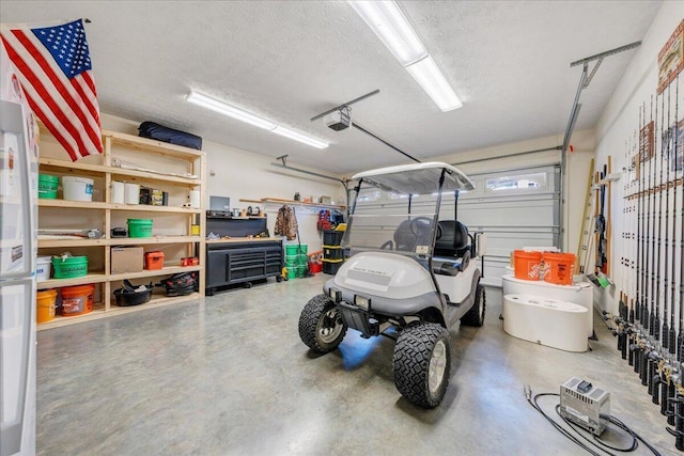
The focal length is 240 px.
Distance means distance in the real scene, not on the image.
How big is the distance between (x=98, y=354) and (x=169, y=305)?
5.46ft

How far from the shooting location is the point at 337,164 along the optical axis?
7.70m

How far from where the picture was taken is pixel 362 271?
2299 mm

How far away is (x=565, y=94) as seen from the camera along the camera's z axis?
3.49 meters

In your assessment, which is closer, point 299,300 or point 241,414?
point 241,414

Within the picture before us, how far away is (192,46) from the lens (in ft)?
8.64

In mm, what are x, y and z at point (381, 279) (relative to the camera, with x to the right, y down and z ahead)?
(344, 453, 2160)

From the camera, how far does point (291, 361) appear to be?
2.48 m

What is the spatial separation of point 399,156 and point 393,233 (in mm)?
4816

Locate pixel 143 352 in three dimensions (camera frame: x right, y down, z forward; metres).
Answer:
(-2.16, 1.36, 2.66)

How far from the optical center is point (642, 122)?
2.51 meters

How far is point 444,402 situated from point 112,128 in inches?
245

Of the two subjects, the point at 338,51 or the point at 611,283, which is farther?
the point at 611,283

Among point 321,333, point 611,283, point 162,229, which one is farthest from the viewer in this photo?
point 162,229

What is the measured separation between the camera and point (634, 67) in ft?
8.88

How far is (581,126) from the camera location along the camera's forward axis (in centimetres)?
466

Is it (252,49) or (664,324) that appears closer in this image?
(664,324)

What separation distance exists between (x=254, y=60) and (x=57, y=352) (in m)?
3.89

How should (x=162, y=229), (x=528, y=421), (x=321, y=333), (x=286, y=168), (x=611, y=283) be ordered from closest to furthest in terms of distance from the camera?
(x=528, y=421) → (x=321, y=333) → (x=611, y=283) → (x=162, y=229) → (x=286, y=168)

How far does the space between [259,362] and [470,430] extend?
1.89 metres

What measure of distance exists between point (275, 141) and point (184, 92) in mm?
2204

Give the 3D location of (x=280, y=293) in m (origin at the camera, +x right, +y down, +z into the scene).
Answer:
(-1.28, 1.36, 5.11)

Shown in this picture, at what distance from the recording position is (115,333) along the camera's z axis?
3139 mm
